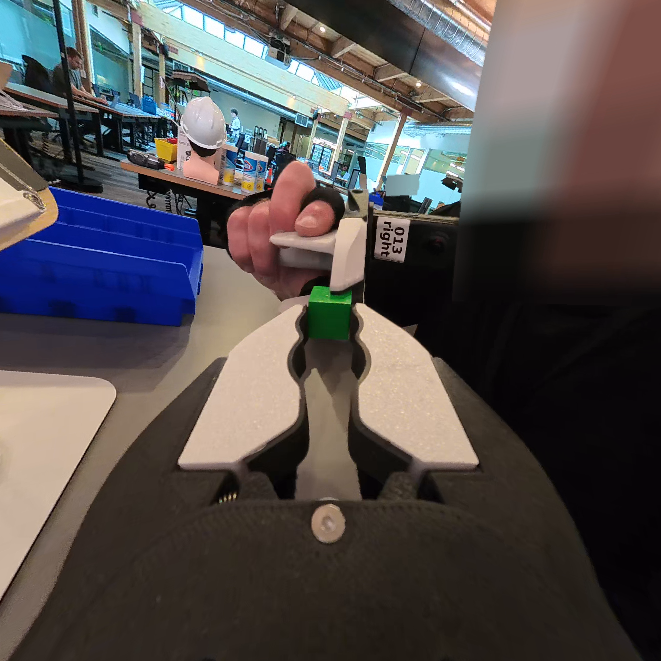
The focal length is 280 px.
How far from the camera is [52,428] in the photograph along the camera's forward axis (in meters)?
0.23

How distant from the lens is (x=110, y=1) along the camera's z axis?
499.6 cm

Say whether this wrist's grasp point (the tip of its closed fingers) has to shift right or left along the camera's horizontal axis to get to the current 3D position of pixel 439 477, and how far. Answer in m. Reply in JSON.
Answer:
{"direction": "right", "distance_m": 0.024}

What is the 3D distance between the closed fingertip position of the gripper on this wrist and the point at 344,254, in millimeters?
29

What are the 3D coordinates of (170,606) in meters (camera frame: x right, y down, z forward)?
(-0.023, 0.040, 0.040)

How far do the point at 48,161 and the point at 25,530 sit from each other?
479.6cm

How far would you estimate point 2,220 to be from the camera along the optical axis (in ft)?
0.52

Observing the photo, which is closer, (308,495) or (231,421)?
(231,421)

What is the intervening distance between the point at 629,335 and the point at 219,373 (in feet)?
0.99

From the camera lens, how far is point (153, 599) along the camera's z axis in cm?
4.1

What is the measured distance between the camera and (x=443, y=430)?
69mm

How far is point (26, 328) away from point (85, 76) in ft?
23.01

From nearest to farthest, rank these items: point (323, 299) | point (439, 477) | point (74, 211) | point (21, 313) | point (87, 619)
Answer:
point (87, 619) < point (439, 477) < point (323, 299) < point (21, 313) < point (74, 211)

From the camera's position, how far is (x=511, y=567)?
0.04 meters

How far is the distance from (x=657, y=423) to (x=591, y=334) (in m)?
0.07

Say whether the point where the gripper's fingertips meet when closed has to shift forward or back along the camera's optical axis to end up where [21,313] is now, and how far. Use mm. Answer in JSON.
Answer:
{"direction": "forward", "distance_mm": 186}

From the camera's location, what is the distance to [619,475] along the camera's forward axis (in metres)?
0.22

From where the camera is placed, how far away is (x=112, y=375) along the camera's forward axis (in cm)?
29.8

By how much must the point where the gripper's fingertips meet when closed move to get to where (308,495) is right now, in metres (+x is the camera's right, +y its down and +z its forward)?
(-0.020, 0.163, 0.114)

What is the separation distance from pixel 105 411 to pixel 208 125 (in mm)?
1627

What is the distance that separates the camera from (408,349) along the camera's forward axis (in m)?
0.10

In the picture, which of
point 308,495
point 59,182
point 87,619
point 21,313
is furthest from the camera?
point 59,182

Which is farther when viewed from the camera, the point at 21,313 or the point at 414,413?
the point at 21,313

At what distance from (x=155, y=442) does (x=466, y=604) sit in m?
0.07

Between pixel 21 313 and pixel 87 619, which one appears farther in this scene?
pixel 21 313

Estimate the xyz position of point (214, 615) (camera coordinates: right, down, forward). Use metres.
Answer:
(-0.016, 0.040, 0.039)

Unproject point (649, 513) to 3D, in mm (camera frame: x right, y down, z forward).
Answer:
(238, 137, 207)
